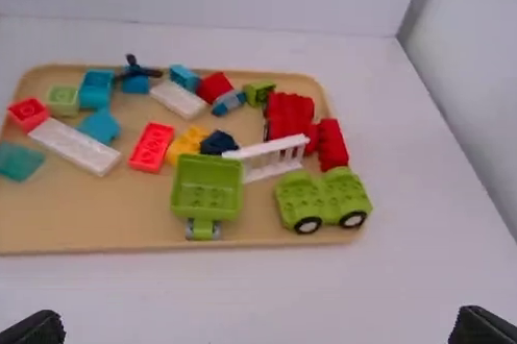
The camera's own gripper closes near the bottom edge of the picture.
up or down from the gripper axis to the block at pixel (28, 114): down
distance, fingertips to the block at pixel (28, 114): 43.3 cm
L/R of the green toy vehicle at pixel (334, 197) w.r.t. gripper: right
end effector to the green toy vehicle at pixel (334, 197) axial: 29.6 cm
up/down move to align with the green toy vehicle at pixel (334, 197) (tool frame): down: 12.2 cm
